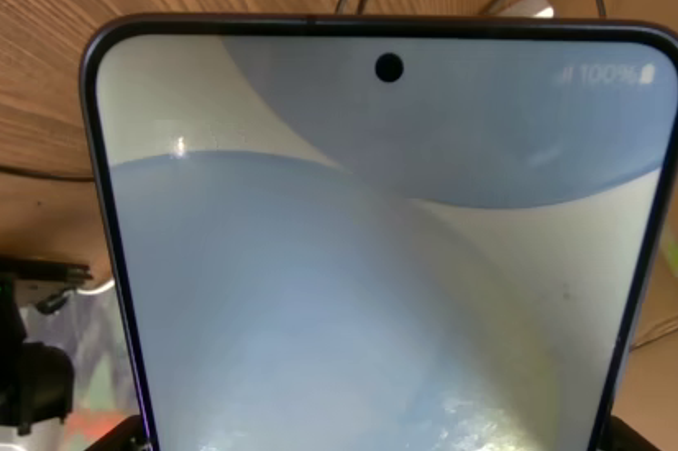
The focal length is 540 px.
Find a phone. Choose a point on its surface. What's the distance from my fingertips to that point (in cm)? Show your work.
Where the fingertips would meet: pixel (349, 447), depth ≈ 9.5 cm
Phone: pixel (388, 181), depth ≈ 6.9 cm
Forward = object depth - fingertip depth = 6.9 - 9.5 = -2.6 cm
Right of the fingertips ≈ 0.5 cm
Down from the fingertips ≈ -4.4 cm
Distance = √(forward² + right² + down²) = √((-2.6)² + 0.5² + (-4.4)²) = 5.1 cm
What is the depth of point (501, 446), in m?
0.09
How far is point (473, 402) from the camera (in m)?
0.08
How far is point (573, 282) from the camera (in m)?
0.07
